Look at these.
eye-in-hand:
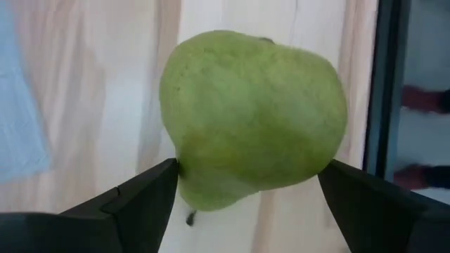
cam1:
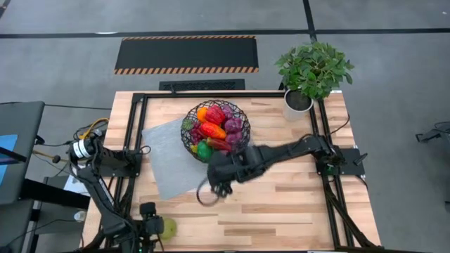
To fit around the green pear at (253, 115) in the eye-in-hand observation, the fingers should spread 69 millimeters.
